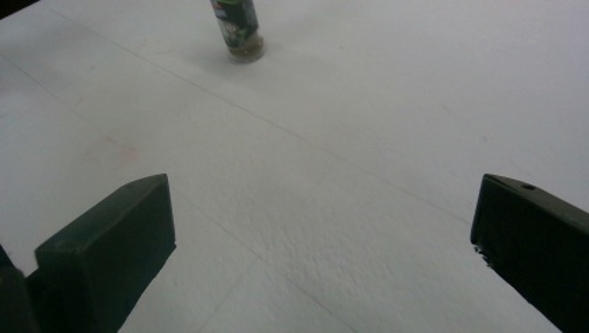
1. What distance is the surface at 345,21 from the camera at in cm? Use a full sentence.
From the lens, the surface at 345,21 is about 33.0 cm away.
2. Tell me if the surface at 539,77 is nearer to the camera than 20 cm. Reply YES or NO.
NO
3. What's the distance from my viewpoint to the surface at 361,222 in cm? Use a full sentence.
In camera coordinates, the surface at 361,222 has a depth of 20.0 cm.
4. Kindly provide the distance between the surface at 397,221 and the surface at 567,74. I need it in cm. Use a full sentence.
The actual distance between the surface at 397,221 and the surface at 567,74 is close to 20.2 cm.
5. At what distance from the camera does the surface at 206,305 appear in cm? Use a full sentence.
In camera coordinates, the surface at 206,305 has a depth of 18.3 cm.
